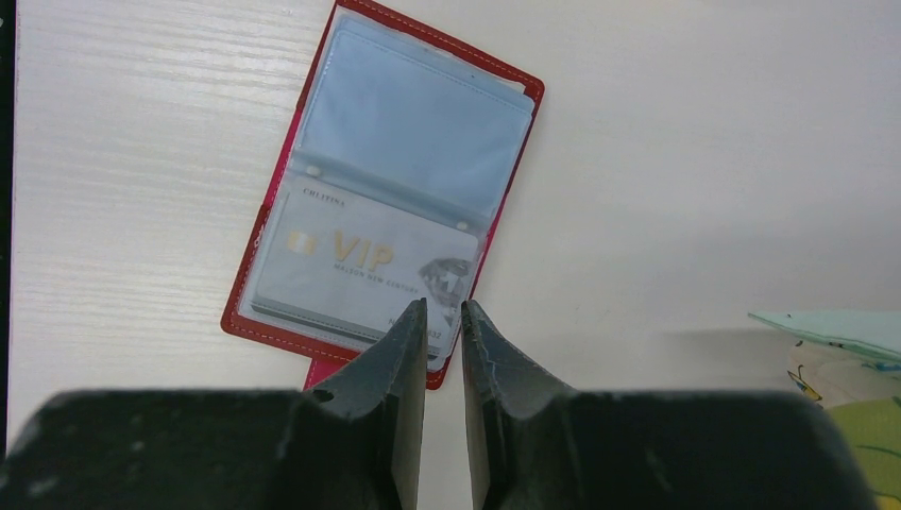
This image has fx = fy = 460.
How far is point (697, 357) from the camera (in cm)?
25.9
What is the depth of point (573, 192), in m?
0.23
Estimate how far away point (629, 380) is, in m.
0.25
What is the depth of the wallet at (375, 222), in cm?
20.8
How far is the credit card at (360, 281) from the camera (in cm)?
20.5
